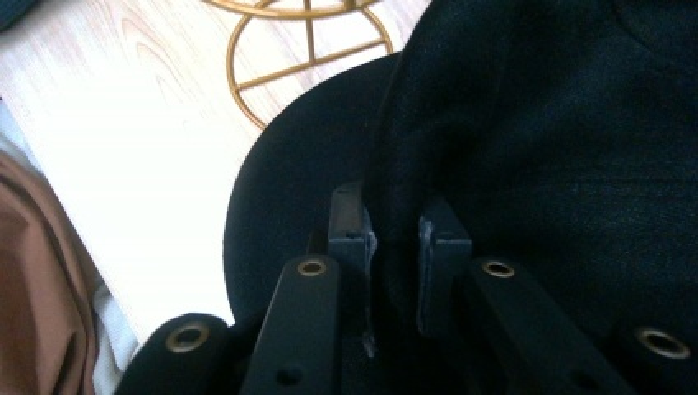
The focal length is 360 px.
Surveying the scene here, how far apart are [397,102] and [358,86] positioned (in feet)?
0.293

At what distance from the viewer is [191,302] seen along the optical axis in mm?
307

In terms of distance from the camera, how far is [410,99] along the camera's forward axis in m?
0.092

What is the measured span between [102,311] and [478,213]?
37.4 cm

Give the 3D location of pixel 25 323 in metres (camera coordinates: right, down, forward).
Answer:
(-0.276, 0.108, 0.304)

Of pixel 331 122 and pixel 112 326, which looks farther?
pixel 112 326

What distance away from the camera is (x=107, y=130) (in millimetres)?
323

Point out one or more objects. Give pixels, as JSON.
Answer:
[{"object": "black baseball cap", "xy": [534, 148]}]

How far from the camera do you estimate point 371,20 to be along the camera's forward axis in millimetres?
355

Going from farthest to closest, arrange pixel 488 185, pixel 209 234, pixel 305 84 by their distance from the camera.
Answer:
1. pixel 305 84
2. pixel 209 234
3. pixel 488 185

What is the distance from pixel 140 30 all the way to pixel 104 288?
10.07 inches

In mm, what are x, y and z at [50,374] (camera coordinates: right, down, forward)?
(-259, 154, 309)

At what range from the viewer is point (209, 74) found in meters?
0.336

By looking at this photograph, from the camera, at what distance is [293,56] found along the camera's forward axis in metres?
0.345

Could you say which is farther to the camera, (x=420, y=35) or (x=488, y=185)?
(x=488, y=185)

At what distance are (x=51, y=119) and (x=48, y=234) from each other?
4.12 inches

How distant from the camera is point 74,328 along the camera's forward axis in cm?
31.9

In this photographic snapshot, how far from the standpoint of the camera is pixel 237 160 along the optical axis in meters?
0.327
